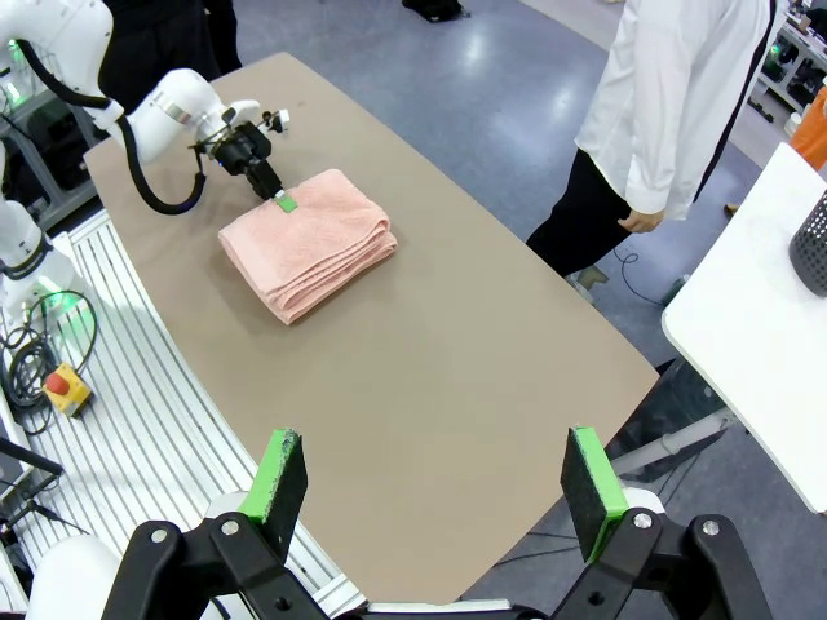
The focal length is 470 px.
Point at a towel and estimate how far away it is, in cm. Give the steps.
Location: (312, 238)
Opposite edges: (247, 282), (369, 199)
Span in pixels = √((369 - 247)² + (282 - 199)²) = 148 px
Real span ≈ 24.4 cm
Depth = focal length × real span / span in pixels = 470 × 24.4 / 148 = 77.5 cm
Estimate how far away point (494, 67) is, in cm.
257.9
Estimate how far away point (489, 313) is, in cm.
76.6
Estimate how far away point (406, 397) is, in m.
0.69
